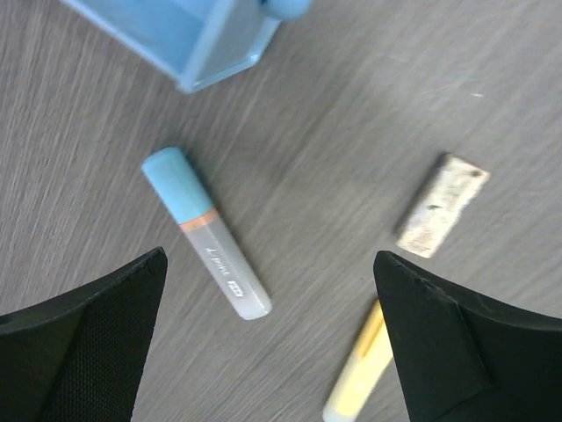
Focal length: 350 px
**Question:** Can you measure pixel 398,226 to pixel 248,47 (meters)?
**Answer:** 0.121 meters or so.

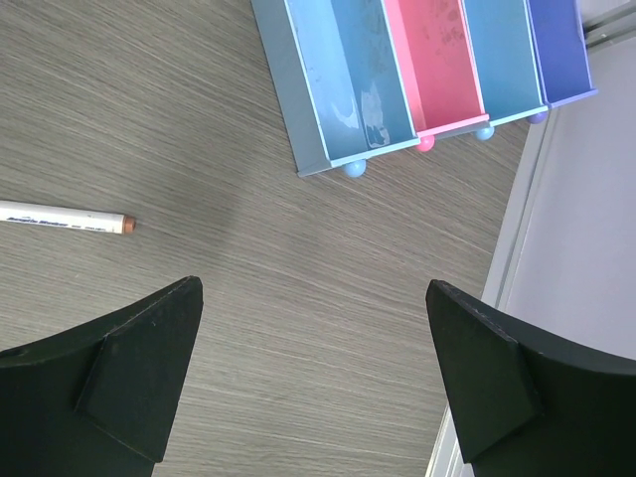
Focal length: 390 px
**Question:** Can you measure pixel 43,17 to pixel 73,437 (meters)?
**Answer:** 0.291 meters or so.

